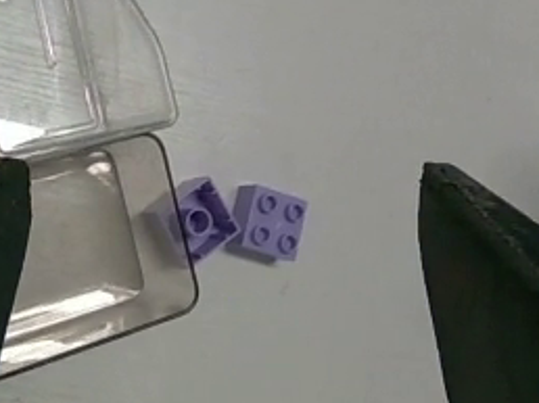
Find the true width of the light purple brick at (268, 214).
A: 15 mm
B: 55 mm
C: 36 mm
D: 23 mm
C: 36 mm
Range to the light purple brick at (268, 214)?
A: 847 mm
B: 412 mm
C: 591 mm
B: 412 mm
